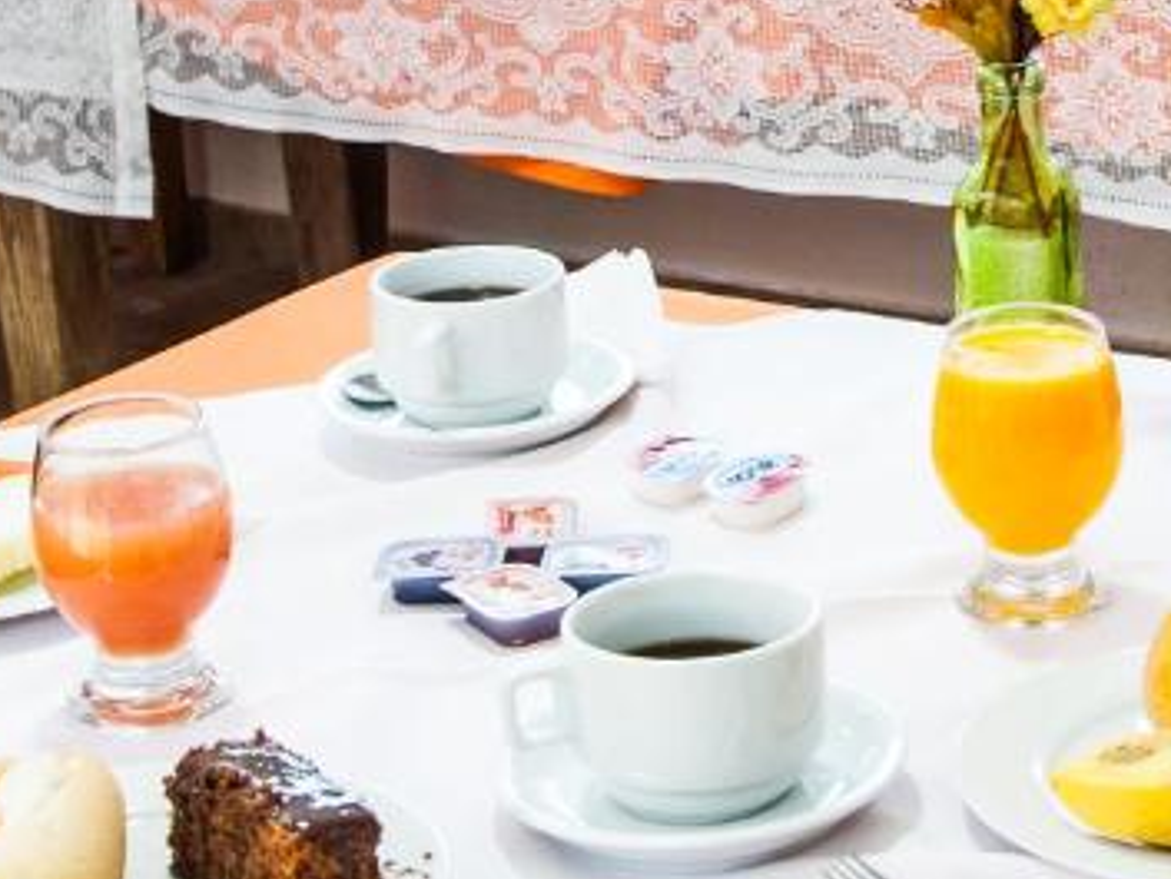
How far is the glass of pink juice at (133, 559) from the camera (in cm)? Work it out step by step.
Edges: (133, 395), (133, 726)
Actual size ~ 11.3 cm
Size in the image = 726 - 395 = 331 px
Focal length ~ 3180 px
Distance from the camera = focal length * actual size / size in the image = 3180 * 11.3 / 331 = 108.6 cm
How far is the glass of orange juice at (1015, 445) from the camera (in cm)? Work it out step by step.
Edges: (1027, 304), (1027, 625)
Actual size ~ 11.6 cm
Size in the image = 625 - 304 = 321 px
Distance from the camera = focal length * actual size / size in the image = 3180 * 11.6 / 321 = 114.9 cm
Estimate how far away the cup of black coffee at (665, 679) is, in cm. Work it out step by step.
Edges: (503, 695), (827, 695)
Actual size ~ 10.0 cm
Size in the image = 827 - 503 = 324 px
Distance from the camera = focal length * actual size / size in the image = 3180 * 10.0 / 324 = 98.1 cm
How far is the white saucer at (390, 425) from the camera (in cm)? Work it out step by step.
Edges: (323, 399), (637, 385)
Actual size ~ 13.4 cm
Size in the image = sqrt((637 - 323)**2 + (399 - 385)**2) = 314 px
Distance from the camera = focal length * actual size / size in the image = 3180 * 13.4 / 314 = 135.7 cm
